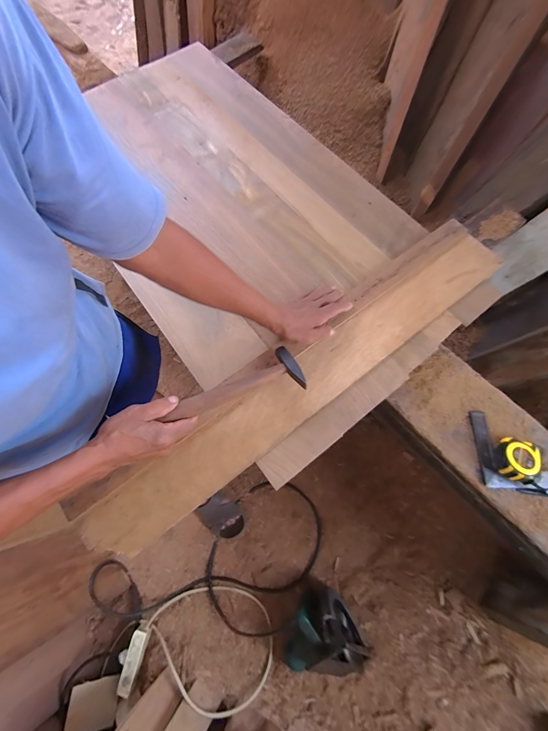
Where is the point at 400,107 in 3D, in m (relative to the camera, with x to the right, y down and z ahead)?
(0.386, -0.791, 0.924)

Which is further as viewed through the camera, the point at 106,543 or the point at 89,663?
the point at 89,663

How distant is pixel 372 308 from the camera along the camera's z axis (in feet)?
1.998

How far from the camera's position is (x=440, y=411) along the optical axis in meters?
0.586

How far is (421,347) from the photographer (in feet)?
1.930

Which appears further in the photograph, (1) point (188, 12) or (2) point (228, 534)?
(1) point (188, 12)

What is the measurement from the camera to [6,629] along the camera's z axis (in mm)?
740

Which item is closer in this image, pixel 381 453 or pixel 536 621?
pixel 536 621

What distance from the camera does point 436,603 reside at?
1001 mm

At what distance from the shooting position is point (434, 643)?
0.966 m

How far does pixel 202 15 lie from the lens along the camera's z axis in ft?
3.861

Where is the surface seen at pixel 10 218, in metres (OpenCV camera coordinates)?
(-0.195, -0.110, 0.226)

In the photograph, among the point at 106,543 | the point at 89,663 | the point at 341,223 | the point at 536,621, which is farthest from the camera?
the point at 89,663

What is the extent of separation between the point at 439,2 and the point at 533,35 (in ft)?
0.855

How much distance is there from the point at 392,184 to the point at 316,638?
1454mm

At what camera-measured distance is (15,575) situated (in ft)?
2.751

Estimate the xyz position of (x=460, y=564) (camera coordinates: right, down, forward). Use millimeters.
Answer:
(597, 634, 1011)

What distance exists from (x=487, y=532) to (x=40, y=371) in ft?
4.125

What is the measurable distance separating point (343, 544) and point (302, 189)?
43.14 inches

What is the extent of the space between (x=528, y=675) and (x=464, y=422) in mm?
911

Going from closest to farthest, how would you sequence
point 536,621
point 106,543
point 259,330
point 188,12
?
point 106,543 → point 259,330 → point 536,621 → point 188,12

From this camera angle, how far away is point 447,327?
0.605 meters

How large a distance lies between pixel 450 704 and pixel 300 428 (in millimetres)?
1050
